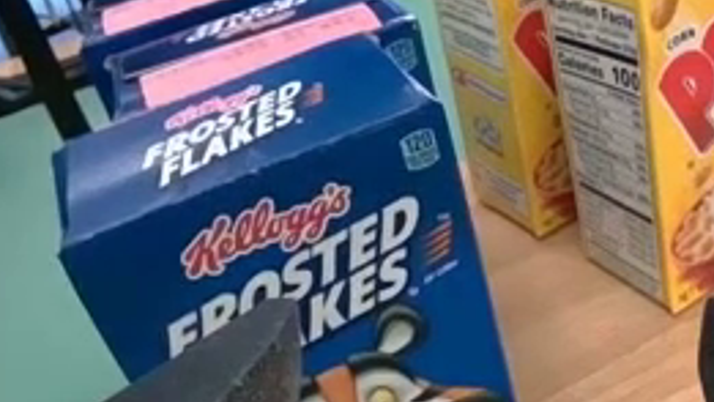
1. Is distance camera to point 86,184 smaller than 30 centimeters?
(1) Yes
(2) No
(1) Yes
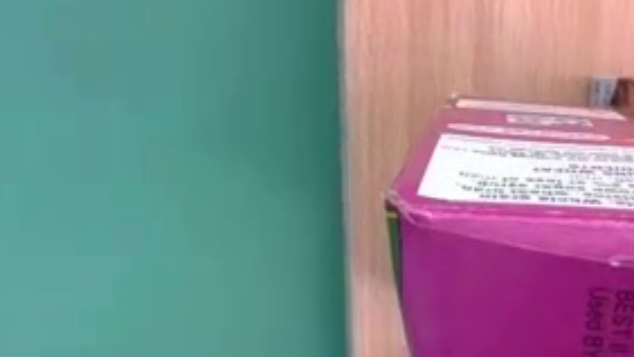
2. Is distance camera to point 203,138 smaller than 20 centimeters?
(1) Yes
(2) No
(2) No
